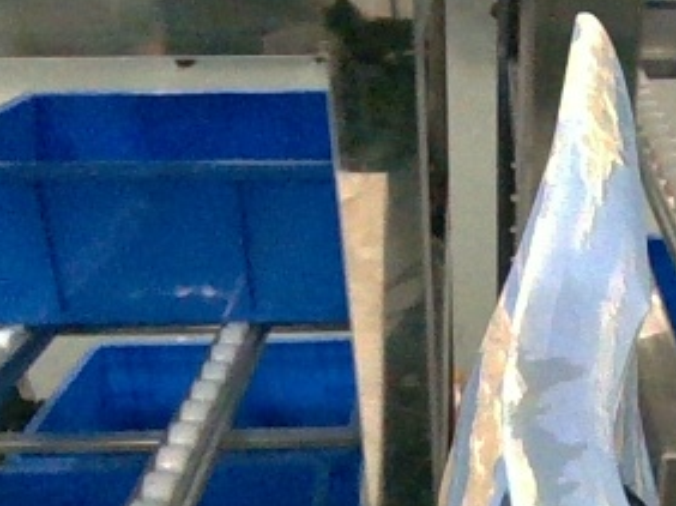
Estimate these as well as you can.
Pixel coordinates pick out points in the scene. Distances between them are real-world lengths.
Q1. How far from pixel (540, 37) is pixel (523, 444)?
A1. 35.3 centimetres.

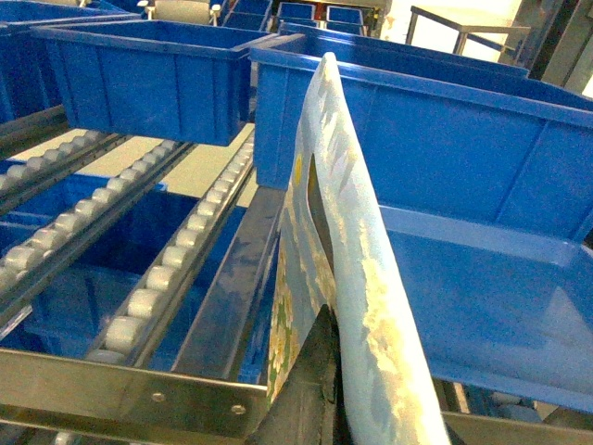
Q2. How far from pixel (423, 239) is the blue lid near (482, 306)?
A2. 11.0 centimetres.

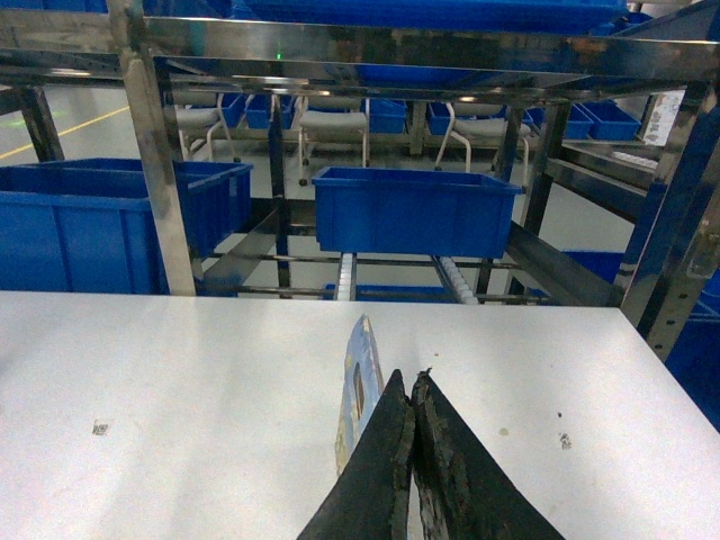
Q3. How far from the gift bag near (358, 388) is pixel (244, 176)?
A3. 104.1 centimetres.

